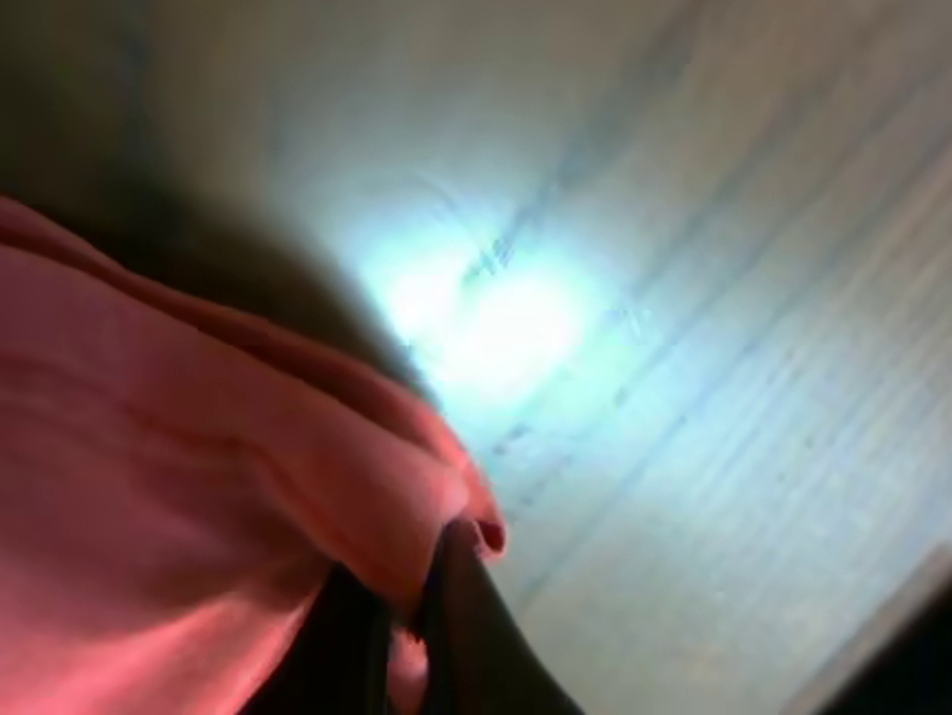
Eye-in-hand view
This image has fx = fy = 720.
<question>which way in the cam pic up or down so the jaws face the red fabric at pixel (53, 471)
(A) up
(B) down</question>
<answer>A</answer>
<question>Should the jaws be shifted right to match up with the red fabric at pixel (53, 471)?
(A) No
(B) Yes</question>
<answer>A</answer>
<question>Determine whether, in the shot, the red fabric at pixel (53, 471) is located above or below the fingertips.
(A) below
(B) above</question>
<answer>B</answer>
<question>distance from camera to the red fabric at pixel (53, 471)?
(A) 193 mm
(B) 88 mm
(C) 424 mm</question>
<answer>B</answer>
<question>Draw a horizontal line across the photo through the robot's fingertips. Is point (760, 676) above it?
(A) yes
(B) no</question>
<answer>B</answer>
